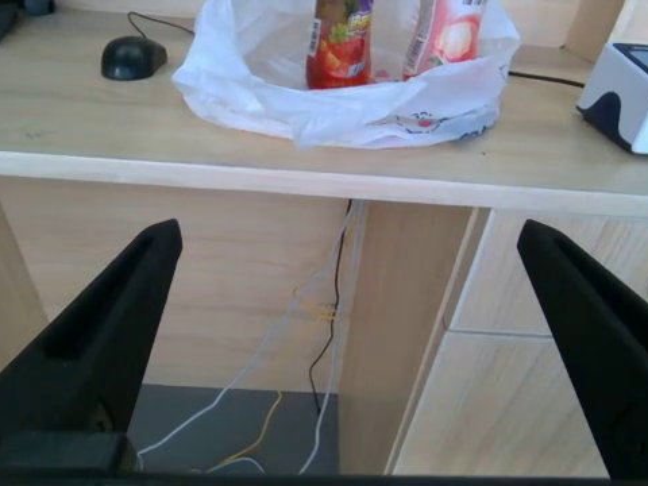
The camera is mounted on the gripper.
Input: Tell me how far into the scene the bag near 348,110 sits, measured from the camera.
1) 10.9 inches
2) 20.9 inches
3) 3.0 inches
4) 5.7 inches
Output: 1
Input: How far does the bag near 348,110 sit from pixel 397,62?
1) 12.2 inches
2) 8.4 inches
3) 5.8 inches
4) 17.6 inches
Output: 2
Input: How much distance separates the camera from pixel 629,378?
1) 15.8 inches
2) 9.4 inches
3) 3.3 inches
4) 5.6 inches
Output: 3
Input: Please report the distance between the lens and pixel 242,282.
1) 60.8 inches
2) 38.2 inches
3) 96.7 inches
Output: 2
